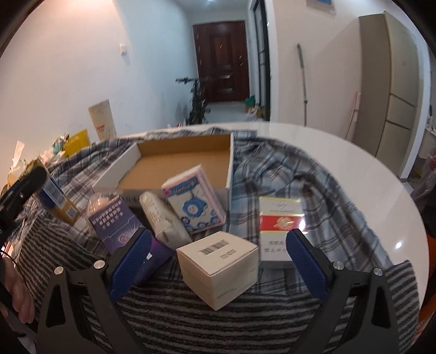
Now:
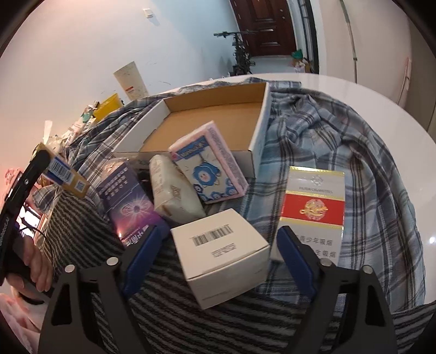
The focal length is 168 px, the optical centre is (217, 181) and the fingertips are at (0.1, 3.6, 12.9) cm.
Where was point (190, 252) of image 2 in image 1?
[203, 259]
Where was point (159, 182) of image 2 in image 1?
[156, 213]
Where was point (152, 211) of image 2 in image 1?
[151, 239]
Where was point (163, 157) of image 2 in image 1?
[153, 194]
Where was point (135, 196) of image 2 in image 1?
[133, 226]
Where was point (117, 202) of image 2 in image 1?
[114, 231]
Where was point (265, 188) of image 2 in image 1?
[238, 218]
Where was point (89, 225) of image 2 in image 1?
[76, 255]
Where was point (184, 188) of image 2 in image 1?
[174, 220]
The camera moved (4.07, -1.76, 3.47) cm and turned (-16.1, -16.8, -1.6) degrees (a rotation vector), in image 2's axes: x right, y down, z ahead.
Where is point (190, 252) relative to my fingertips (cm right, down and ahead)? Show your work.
Same point in image 1: (203, 259)
Lens distortion: small
With the camera's turn undone = (203, 259) rotated by (16.1, 16.8, 1.6) degrees = (251, 208)
Shift in x = 251 - 190 = 61 px
Pixels from centre = 251 - 217 = 34 px
Depth = (focal length · move right - pixels from centre · move ahead) / shift = (168 · 4.07 - 34 · 3.47) / 61 = (683.76 - 117.98) / 61 = 565.78 / 61 = 9.3 cm
Right of the camera ≈ -1.6 cm
Down from the camera ≈ 4.2 cm
Offset = (right, down, depth) - fingertips = (-1.6, 4.2, 9.3) - (0.1, 3.6, 12.9) = (-1.7, 0.6, -3.6) cm
Between the fingers? maybe
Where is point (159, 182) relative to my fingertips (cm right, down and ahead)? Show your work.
Same point in image 1: (156, 213)
Lens distortion: small
With the camera's turn undone = (156, 213) rotated by (16.1, 16.8, 1.6) degrees = (208, 164)
Shift in x = 208 - 159 = 49 px
Pixels from centre = 208 - 217 = -9 px
Depth = (focal length · move right - pixels from centre · move ahead) / shift = (168 · 4.07 - (-9) · 3.47) / 49 = (683.76 - (-31.23)) / 49 = 714.99 / 49 = 14.6 cm
Right of the camera ≈ -5.2 cm
Down from the camera ≈ 0.0 cm
Offset = (right, down, depth) - fingertips = (-5.2, 0.0, 14.6) - (0.1, 3.6, 12.9) = (-5.3, -3.6, 1.7) cm
Between the fingers? no
